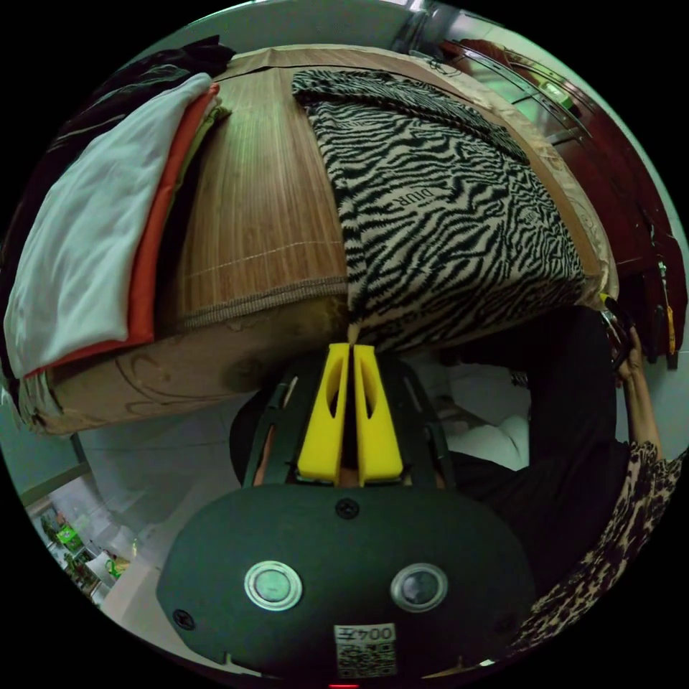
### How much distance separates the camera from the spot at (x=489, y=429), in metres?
Around 0.379 metres.

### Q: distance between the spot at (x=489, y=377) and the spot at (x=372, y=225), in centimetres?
Around 120.5 centimetres.

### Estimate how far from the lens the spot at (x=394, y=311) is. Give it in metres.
Around 0.207 metres.

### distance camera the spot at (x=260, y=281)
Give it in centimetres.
Around 17.0 centimetres.

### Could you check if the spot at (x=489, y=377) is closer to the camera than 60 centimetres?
No.

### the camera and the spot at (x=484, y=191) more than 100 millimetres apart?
Yes.

